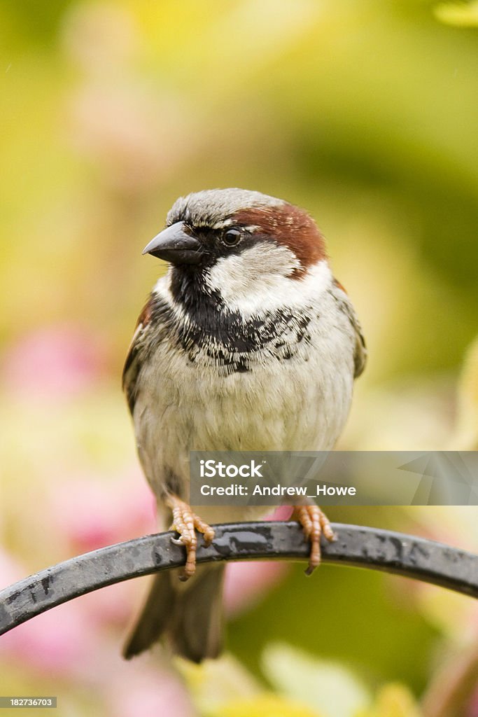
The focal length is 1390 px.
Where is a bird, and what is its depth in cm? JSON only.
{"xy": [234, 381], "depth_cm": 35.5}
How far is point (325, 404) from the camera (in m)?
0.36
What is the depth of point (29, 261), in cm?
45.6
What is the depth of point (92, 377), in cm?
42.3
